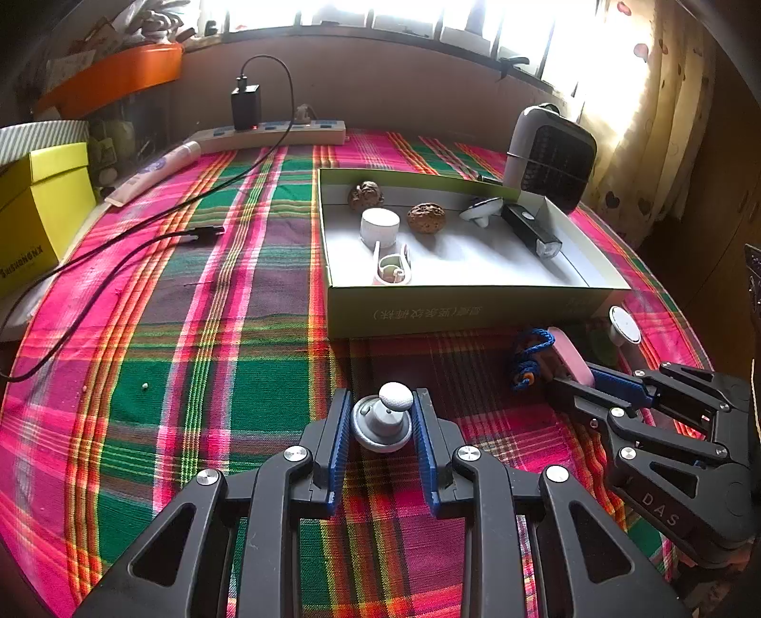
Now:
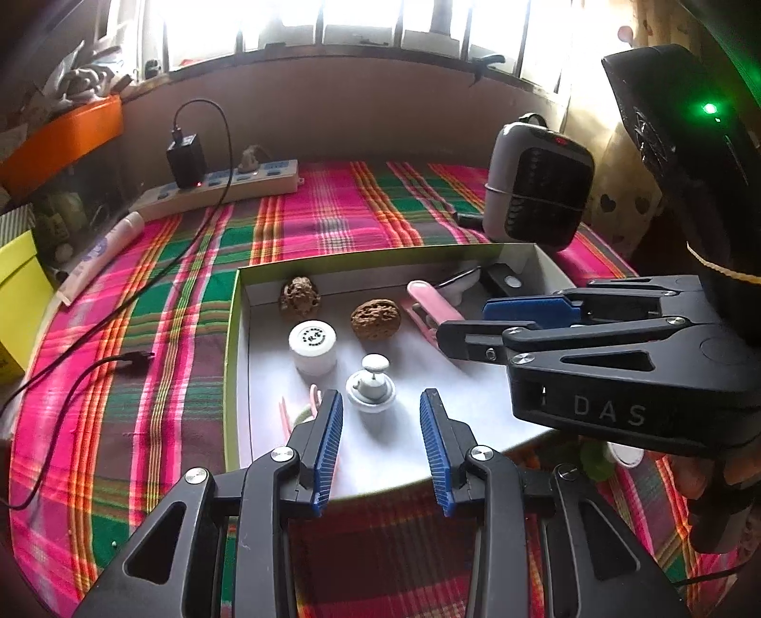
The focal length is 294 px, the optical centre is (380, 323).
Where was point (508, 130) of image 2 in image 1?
[528, 111]
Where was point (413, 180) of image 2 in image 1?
[442, 151]
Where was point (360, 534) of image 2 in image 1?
[422, 357]
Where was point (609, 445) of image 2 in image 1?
[612, 320]
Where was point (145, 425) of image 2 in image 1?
[212, 276]
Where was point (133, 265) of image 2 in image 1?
[192, 180]
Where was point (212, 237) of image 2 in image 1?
[273, 164]
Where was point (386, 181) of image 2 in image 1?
[419, 148]
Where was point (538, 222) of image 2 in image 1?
[548, 185]
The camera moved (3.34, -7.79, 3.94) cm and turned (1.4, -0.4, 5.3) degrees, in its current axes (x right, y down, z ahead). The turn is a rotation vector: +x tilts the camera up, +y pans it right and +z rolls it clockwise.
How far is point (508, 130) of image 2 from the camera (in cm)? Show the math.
Same point in image 1: (528, 111)
Lens distortion: too large to triangulate
Estimated depth ≈ 20.7 cm
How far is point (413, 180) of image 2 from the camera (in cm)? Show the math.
Same point in image 1: (442, 151)
Lens distortion: too large to triangulate
Estimated depth ≈ 39.5 cm
